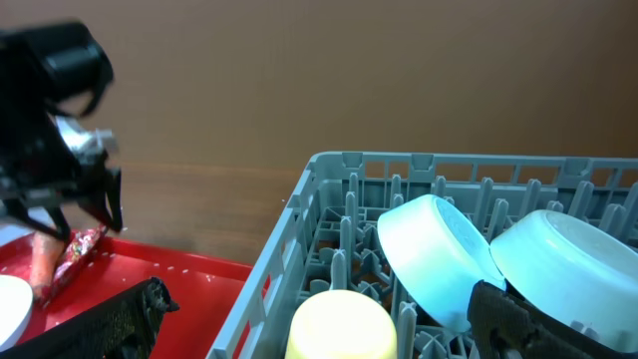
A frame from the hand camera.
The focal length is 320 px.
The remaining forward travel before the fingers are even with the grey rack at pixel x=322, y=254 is 23 cm.
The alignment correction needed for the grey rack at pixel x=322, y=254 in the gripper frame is 1 cm to the right and 16 cm down.
